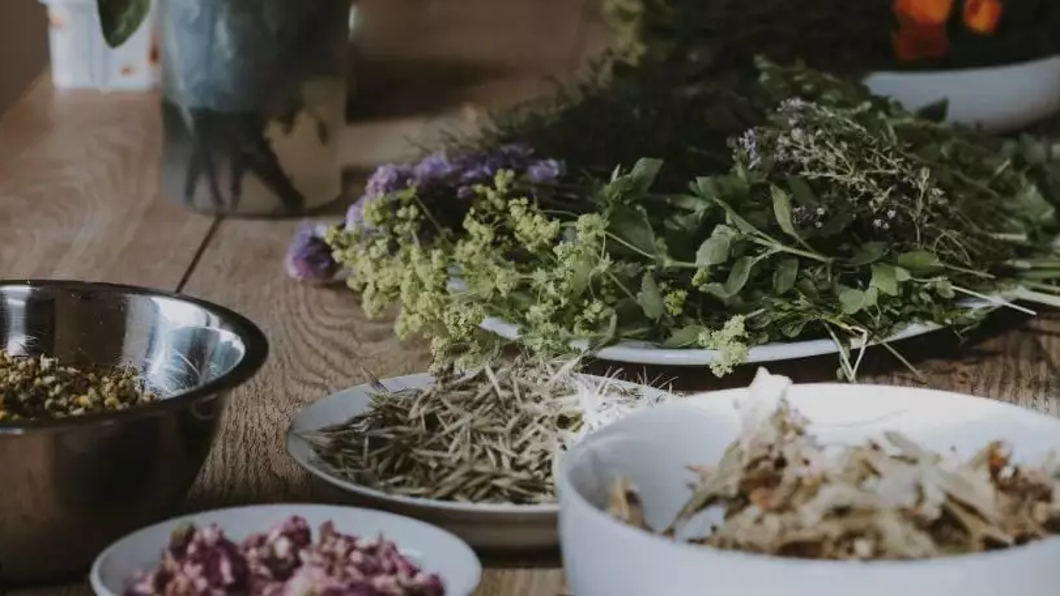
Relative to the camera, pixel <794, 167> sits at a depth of 5.3 ft.
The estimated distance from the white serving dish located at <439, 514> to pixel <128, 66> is 3.2 ft.
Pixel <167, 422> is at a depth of 4.3 ft.
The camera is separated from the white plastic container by 7.3 ft.
